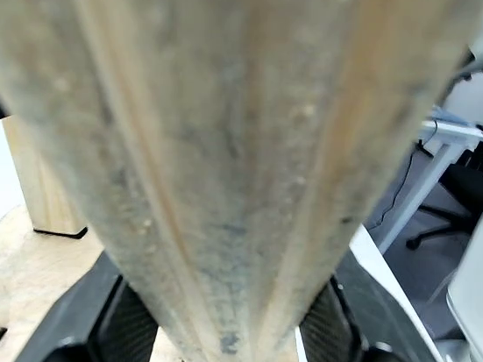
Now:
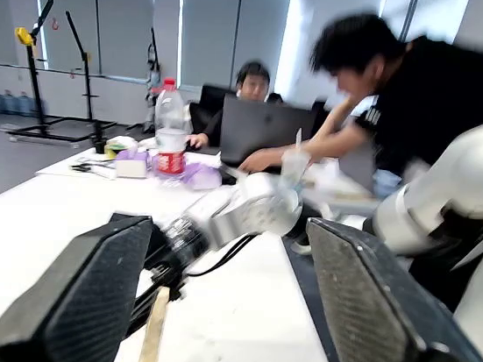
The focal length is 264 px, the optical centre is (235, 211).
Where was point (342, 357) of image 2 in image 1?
on the gripper
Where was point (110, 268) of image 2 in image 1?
on the gripper
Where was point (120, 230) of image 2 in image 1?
on the gripper
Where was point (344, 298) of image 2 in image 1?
on the gripper
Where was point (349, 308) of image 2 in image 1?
on the gripper
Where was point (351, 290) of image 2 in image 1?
on the gripper
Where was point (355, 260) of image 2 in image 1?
on the gripper
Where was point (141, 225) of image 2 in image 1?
on the gripper
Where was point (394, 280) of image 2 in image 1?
on the gripper
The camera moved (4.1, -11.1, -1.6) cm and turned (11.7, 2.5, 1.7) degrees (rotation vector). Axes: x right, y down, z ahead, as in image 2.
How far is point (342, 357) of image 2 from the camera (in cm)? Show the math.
Same point in image 1: it moves with the camera, so can't triangulate
Depth by eye ~ 7.1 cm
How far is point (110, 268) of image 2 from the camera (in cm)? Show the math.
Same point in image 1: it moves with the camera, so can't triangulate
Depth by eye ~ 6.9 cm
